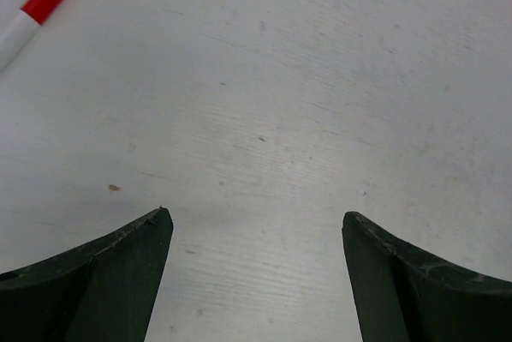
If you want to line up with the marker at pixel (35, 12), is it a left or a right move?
left

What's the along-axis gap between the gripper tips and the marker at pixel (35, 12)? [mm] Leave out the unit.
123

